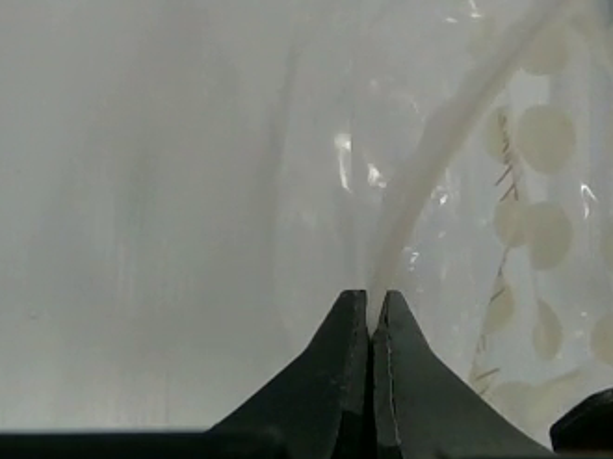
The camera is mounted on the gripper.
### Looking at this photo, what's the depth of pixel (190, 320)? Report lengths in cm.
30.0 centimeters

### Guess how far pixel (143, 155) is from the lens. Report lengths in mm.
289 millimeters

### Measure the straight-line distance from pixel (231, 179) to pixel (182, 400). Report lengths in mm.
93 millimeters

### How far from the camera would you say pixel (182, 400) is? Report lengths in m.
0.297 meters

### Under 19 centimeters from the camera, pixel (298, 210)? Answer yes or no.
no

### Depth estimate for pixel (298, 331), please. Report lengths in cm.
33.1 centimeters

